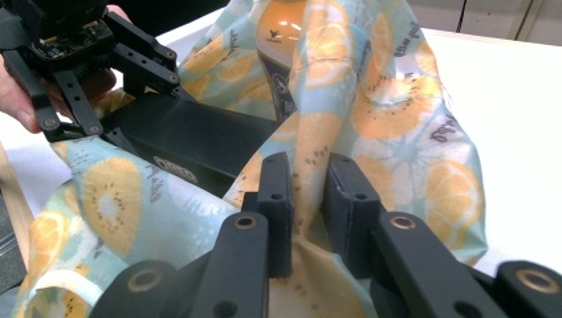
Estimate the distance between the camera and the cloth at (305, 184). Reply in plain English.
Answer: Estimated at 0.094 m.
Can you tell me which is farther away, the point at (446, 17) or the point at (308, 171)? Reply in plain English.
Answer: My answer is the point at (446, 17).
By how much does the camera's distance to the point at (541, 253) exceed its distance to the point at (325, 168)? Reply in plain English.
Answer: About 0.074 m further away.
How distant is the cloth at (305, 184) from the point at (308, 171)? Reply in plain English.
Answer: Approximately 0.005 m.
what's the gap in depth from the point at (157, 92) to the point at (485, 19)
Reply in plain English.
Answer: Roughly 0.975 m.
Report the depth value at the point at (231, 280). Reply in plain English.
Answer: 0.053 m, roughly.
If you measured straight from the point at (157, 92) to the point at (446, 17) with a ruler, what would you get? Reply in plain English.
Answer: Roughly 1.461 m.
